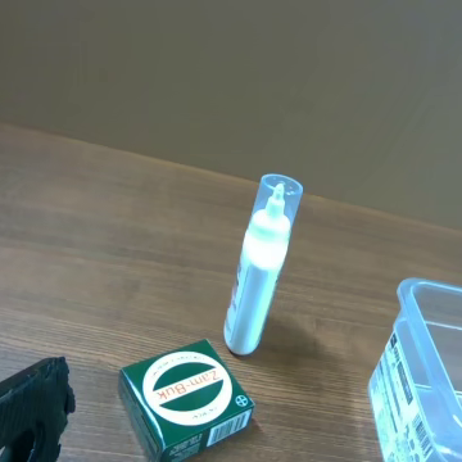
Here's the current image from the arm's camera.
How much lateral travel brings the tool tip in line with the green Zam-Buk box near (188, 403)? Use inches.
2.1 in left
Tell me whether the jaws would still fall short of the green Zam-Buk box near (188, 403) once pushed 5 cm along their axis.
yes
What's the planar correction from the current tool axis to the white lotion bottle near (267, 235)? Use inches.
0.2 in left; 2.2 in down
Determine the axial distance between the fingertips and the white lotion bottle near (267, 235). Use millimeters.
186 mm
